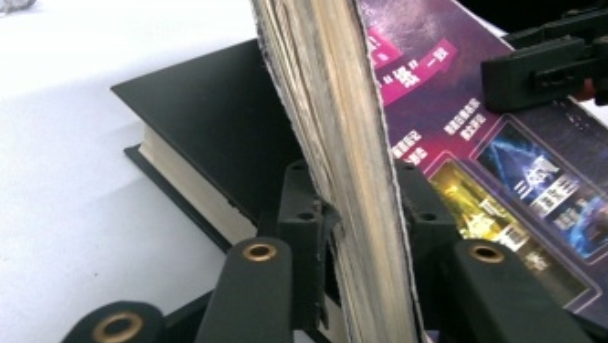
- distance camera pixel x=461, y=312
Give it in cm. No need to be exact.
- 7 centimeters
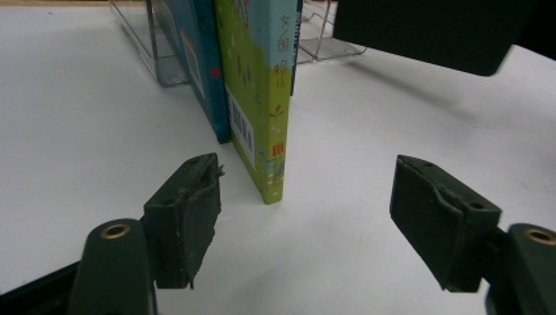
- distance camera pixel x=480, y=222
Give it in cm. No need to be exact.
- 7 centimeters
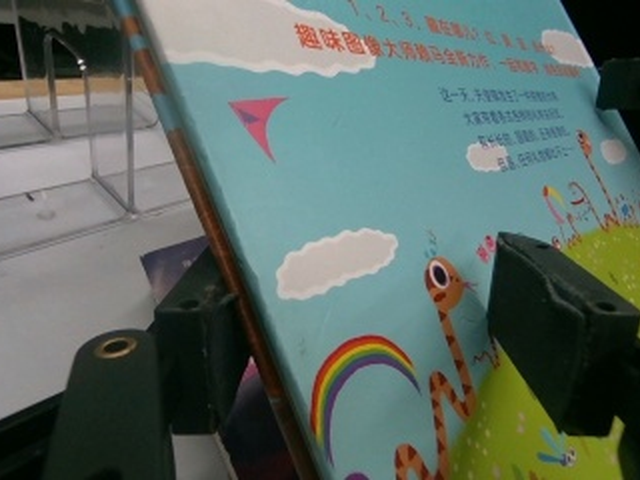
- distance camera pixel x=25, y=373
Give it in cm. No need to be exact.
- 18 centimeters
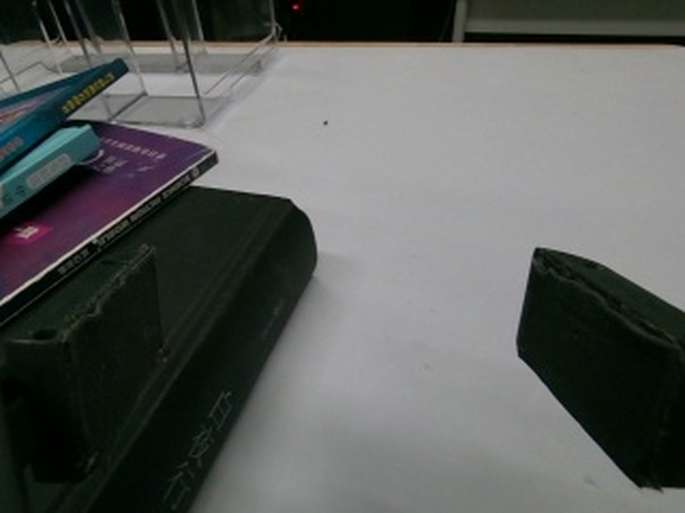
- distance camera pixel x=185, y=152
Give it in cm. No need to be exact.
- 20 centimeters
